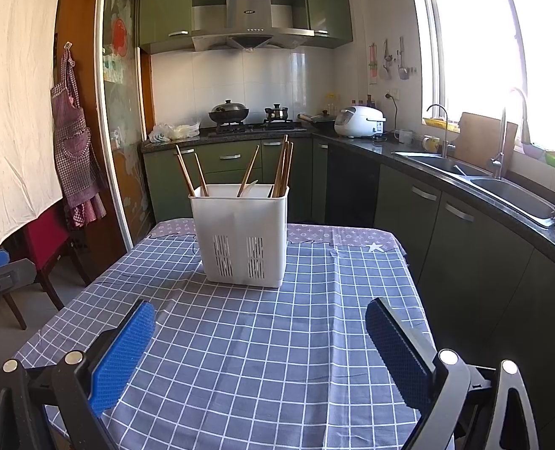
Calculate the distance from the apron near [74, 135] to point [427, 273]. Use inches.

67.7

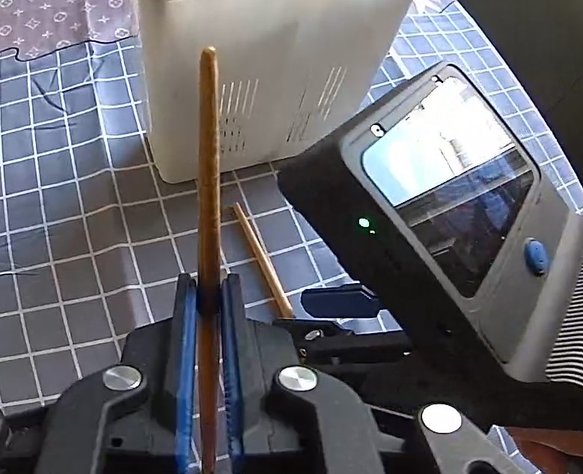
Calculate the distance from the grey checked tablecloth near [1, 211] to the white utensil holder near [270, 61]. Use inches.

7.8

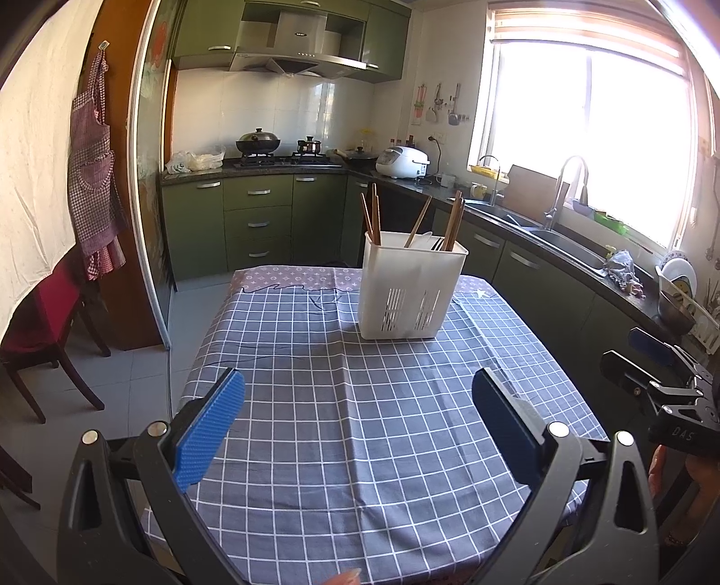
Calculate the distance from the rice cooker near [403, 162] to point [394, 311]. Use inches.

55.9

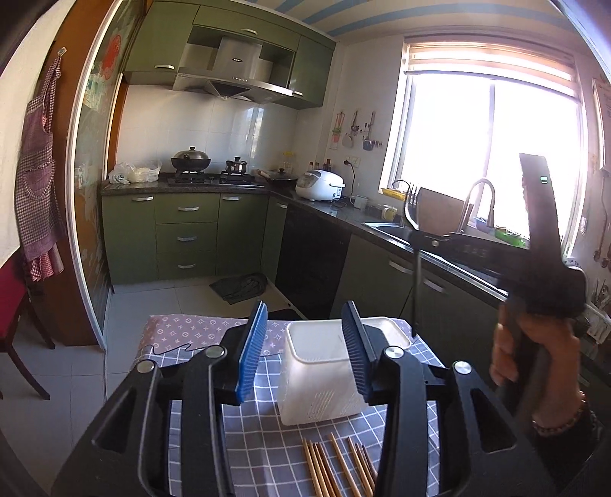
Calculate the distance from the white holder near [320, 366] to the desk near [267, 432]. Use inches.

6.1

